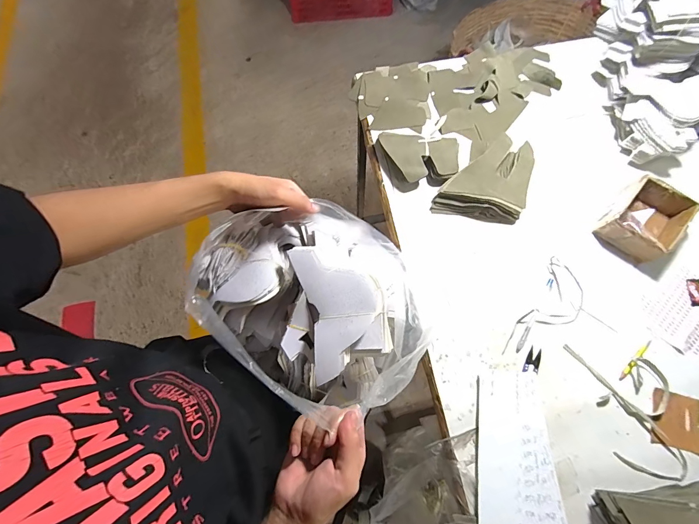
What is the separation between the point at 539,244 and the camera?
2.060 ft

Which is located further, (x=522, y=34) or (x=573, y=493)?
(x=522, y=34)

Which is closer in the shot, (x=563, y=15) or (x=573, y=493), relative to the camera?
(x=573, y=493)

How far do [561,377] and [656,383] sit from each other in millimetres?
148

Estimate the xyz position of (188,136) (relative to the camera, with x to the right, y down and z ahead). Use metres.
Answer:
(-0.910, -0.708, 1.885)

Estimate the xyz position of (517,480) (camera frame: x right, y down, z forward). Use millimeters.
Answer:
(248, 323, 493)

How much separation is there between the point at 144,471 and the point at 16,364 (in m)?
0.120

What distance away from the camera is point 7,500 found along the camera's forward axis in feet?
0.565

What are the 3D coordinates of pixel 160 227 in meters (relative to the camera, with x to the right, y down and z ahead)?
(-0.239, -0.044, 0.422)

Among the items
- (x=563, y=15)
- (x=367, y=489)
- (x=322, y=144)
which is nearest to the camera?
(x=367, y=489)

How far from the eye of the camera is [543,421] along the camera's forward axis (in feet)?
1.733

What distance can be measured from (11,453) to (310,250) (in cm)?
32.2

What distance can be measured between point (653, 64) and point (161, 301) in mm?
1762

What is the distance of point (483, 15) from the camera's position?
1338mm

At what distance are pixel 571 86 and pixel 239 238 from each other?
78.4 cm

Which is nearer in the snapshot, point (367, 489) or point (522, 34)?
point (367, 489)

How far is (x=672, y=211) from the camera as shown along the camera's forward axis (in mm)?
618

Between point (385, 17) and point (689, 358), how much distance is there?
2.233m

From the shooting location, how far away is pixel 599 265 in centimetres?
61.2

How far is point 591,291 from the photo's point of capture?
59.2 cm

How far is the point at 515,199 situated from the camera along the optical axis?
62.3cm

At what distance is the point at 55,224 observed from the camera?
1.148ft

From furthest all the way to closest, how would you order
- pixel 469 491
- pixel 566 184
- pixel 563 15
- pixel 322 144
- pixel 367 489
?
1. pixel 322 144
2. pixel 563 15
3. pixel 367 489
4. pixel 566 184
5. pixel 469 491
